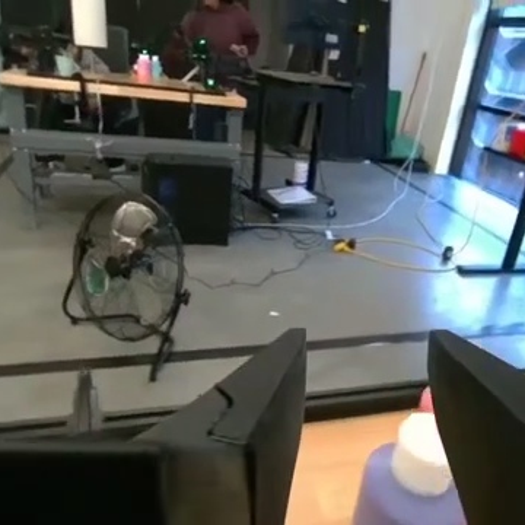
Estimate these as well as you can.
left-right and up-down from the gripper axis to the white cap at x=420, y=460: right 31 millimeters; down 88 millimeters
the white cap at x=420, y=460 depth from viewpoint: 198 millimeters
